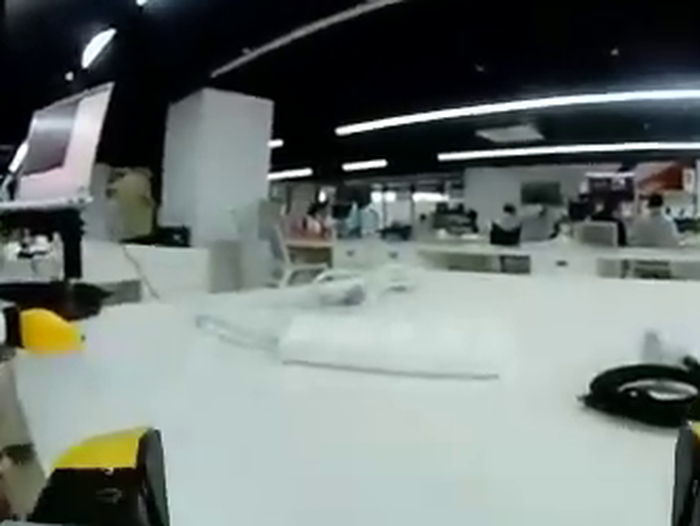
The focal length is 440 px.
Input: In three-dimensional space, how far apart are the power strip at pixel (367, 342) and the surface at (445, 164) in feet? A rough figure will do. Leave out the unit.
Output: 17
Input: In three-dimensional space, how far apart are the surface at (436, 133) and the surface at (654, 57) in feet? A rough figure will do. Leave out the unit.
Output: 9
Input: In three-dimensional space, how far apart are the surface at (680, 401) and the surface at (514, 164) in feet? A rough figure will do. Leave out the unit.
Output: 17
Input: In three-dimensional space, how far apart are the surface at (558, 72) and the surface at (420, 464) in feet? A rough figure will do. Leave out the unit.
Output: 15
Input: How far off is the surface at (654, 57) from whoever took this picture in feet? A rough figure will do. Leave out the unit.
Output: 10
